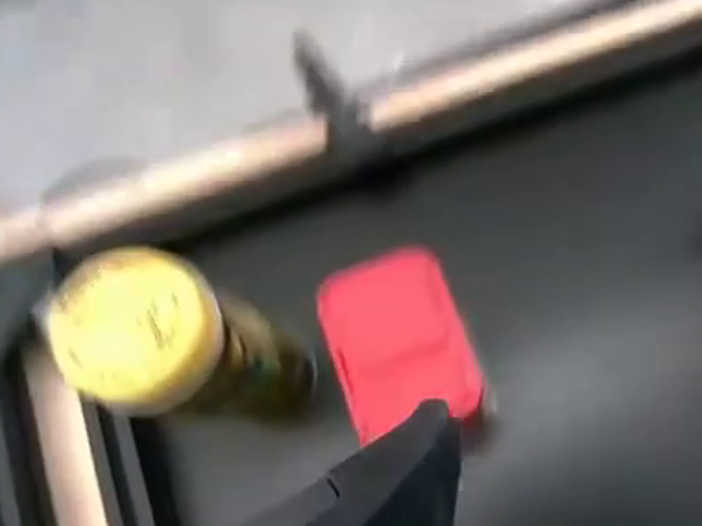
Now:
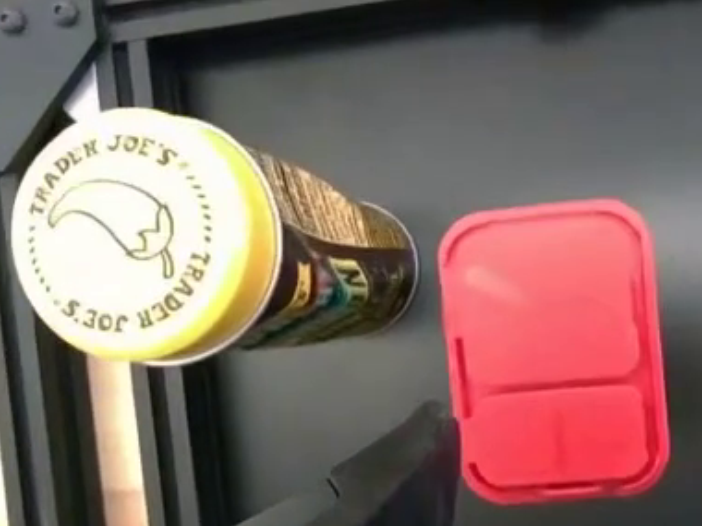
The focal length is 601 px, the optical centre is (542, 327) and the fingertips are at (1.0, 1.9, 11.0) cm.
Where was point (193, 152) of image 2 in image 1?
[163, 266]
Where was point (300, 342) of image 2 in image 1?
[240, 411]
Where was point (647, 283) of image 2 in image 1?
[440, 285]
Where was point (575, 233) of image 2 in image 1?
[393, 269]
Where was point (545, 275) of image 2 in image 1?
[379, 295]
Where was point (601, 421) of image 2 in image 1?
[432, 367]
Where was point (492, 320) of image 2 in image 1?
[355, 330]
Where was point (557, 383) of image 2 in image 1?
[401, 354]
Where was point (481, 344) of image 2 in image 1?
[350, 342]
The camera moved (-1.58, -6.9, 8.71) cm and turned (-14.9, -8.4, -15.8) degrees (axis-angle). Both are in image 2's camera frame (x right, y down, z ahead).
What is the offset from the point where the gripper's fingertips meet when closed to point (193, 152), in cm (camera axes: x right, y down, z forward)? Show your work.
Match in image 1: (163, 266)
Lens distortion: small
With the camera's turn undone = (163, 266) rotated by (14.9, 8.4, 15.8) degrees = (302, 20)
Parallax in y = 20 − 152 = -132 px
Pixels from centre = 20 − 327 = -307 px
Depth = (focal length × move down − pixels from centre × move ahead) ÷ parallax = (601 × (-6.9) − (-307) × 8.71) ÷ (-132) = (-4146.9 − (-2673.97)) ÷ (-132) = -1472.93 ÷ (-132) = 11.2 cm
Right of the camera = (x − centre x) × depth ÷ focal length = (193 − 542) × 11.2 ÷ 601 = -6.5 cm
Down from the camera = (y − centre y) × depth ÷ focal length = (152 − 327) × 11.2 ÷ 601 = -3.3 cm
Offset = (right, down, depth) − fingertips = (-6.5, -3.3, 11.2) − (1.0, 1.9, 11.0) = (-7.5, -5.2, 0.2) cm
Is that point where the fingertips would close? no
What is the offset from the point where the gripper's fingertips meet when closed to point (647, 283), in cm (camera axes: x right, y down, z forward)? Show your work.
Match in image 1: (440, 285)
Lens distortion: small
With the camera's turn undone = (440, 285) rotated by (14.9, 8.4, 15.8) degrees = (563, 109)
Parallax in y = 109 − 283 = -174 px
Pixels from centre = 109 − 327 = -218 px
Depth = (focal length × move down − pixels from centre × move ahead) ÷ parallax = (601 × (-6.9) − (-218) × 8.71) ÷ (-174) = (-4146.9 − (-1898.78)) ÷ (-174) = -2248.12 ÷ (-174) = 12.9 cm
Right of the camera = (x − centre x) × depth ÷ focal length = (647 − 542) × 12.9 ÷ 601 = 2.3 cm
Down from the camera = (y − centre y) × depth ÷ focal length = (283 − 327) × 12.9 ÷ 601 = -0.9 cm
Offset = (right, down, depth) − fingertips = (2.3, -0.9, 12.9) − (1.0, 1.9, 11.0) = (1.3, -2.8, 1.9) cm
Is that point where the fingertips would close? no
